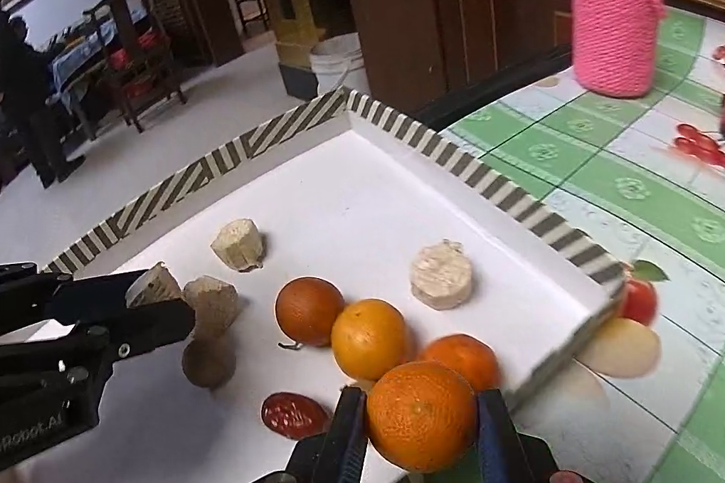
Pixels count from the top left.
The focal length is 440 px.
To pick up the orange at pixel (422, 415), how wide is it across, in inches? 1.1 inches.
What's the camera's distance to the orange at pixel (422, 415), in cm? 10.4 centimetres.
